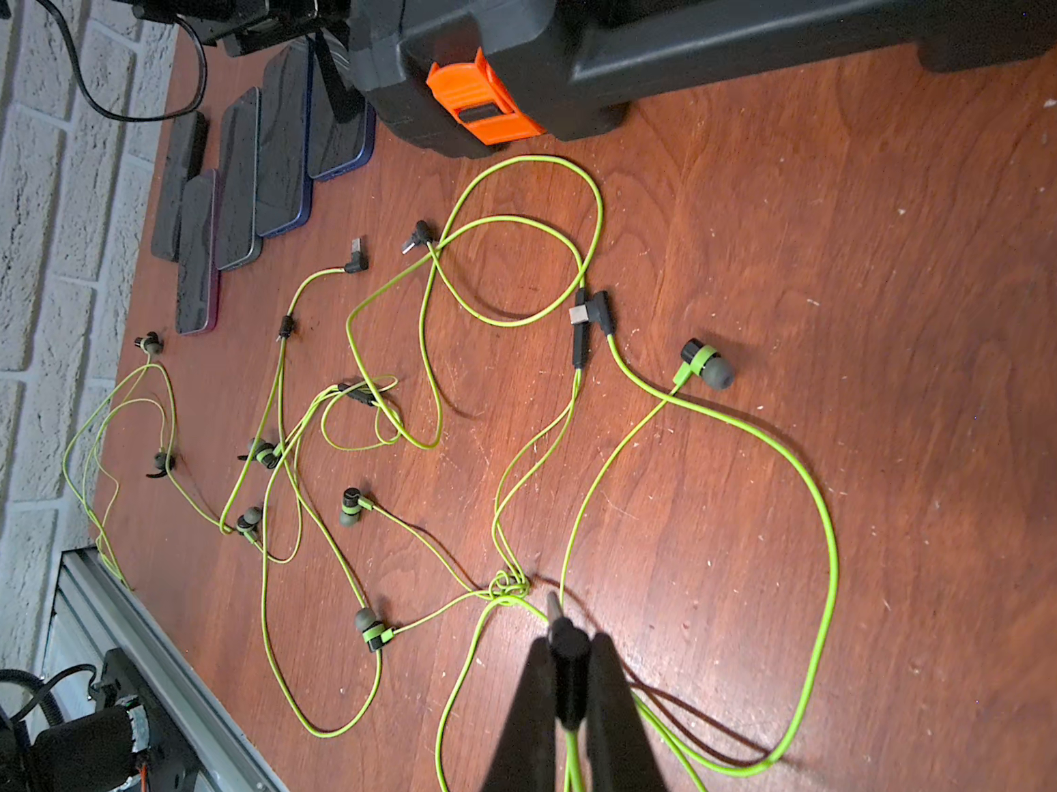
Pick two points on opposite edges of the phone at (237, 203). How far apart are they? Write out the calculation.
Real span ≈ 14.8 cm
Edge pixels: (237, 99), (237, 267)
Span in pixels = 267 - 99 = 168 px
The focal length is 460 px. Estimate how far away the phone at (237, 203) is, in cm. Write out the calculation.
Depth = focal length * real span / span in pixels = 460 * 14.8 / 168 = 40.5 cm
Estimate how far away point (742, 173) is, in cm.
19.1
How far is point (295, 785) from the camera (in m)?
0.308
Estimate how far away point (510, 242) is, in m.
0.251
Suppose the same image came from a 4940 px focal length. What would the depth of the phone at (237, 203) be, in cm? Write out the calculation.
Depth = focal length * real span / span in pixels = 4940 * 14.8 / 168 = 435.2 cm
